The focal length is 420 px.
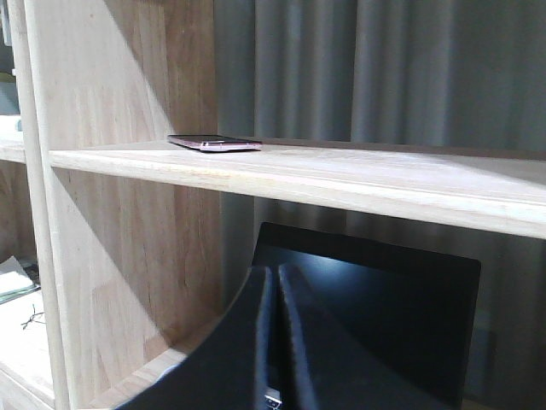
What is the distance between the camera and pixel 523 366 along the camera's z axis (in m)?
0.57

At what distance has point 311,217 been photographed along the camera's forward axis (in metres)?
0.71

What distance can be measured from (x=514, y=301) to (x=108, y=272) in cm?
53.9

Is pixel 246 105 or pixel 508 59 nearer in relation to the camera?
pixel 508 59

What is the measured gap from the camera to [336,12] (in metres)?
0.66

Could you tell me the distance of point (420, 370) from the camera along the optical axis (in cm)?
49.7

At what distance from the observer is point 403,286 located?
523mm

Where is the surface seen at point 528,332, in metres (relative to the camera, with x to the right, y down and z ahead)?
(0.340, 0.187, 0.570)

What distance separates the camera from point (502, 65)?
1.854ft

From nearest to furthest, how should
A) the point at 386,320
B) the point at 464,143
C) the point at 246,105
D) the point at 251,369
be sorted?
the point at 251,369, the point at 386,320, the point at 464,143, the point at 246,105

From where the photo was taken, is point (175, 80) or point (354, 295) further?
point (175, 80)

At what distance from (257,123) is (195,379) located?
70.4cm

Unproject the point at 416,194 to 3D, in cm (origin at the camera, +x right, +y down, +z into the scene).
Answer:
(8.7, 0.1, 25.7)

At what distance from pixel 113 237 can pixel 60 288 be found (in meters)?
0.09

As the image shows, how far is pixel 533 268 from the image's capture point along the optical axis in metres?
0.56

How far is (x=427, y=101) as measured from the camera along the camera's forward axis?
61.4 cm

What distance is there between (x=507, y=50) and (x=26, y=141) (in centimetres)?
60.1
